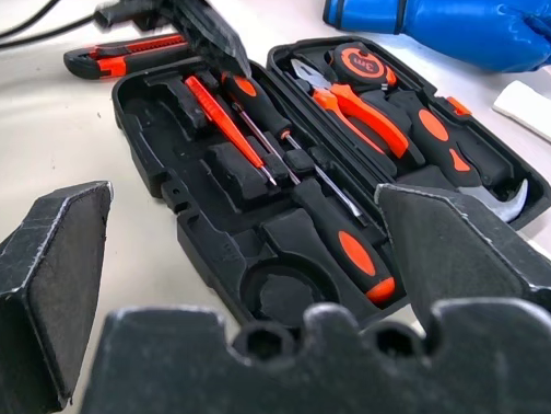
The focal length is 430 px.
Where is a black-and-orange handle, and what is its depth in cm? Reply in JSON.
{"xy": [349, 248], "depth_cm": 25.5}
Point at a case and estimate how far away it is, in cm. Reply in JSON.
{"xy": [257, 248], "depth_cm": 25.5}
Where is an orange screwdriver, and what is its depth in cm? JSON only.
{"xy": [208, 103], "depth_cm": 32.1}
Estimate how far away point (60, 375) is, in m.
0.07
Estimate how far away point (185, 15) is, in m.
0.29
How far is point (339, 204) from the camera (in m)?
0.29
